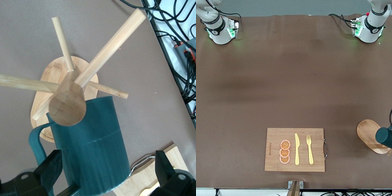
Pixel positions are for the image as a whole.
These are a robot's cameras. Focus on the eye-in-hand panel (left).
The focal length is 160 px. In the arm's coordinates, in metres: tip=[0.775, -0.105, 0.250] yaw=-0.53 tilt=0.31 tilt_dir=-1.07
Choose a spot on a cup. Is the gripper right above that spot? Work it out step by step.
Cup: at (93, 143)
Spot straight below the gripper: (108, 159)
Error right in the image ≈ -0.015 m
Error up in the image ≈ 0.026 m
Image right, in the arm's axes = (cos(yaw), sin(yaw)) = (cos(-0.53), sin(-0.53)) = (0.863, -0.506)
Image up, in the arm's axes = (-sin(yaw), cos(yaw)) = (0.506, 0.863)
Move = error right × image right + error up × image up = -0.015 × (0.863, -0.506) + 0.026 × (0.506, 0.863) = (0.000, 0.030) m
Goal = tip + move = (0.775, -0.105) + (0.000, 0.030) = (0.775, -0.075) m
Distance to move = √(0.000² + 0.030²) = 0.030 m
Lined up (within 0.02 m)? 0.030 ≥ 0.02, so no
